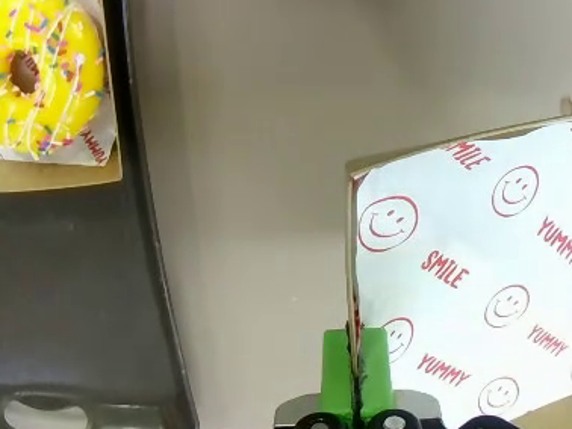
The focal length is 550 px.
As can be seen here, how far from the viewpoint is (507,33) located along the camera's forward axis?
0.930 ft

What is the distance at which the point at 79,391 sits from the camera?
41.4cm

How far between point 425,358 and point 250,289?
0.20 m

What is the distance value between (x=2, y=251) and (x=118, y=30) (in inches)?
7.49

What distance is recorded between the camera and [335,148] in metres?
0.32

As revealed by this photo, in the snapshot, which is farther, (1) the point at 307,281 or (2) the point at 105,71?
(1) the point at 307,281

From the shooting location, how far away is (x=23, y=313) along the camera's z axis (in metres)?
0.38

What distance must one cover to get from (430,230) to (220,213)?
20.1 centimetres

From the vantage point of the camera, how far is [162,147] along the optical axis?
0.32m

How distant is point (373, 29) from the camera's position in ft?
0.94

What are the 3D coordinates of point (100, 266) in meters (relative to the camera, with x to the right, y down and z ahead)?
(-0.126, 0.035, 0.356)

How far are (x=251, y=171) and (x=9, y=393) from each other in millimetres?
303

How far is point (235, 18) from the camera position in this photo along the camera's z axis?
28.4 cm

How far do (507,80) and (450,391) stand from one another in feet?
0.64

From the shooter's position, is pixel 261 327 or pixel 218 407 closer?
pixel 261 327

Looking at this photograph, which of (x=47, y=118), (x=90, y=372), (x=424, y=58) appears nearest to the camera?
(x=47, y=118)

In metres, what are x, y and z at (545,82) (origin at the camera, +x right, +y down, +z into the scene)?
(0.155, -0.079, 0.296)

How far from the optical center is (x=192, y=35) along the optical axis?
0.29 metres

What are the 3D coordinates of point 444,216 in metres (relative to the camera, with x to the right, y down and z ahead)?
(0.047, 0.001, 0.157)

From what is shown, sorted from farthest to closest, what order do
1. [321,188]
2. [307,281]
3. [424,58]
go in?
[307,281], [321,188], [424,58]

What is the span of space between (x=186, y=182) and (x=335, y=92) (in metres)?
0.10

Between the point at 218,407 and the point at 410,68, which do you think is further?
the point at 218,407

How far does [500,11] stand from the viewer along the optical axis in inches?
10.94
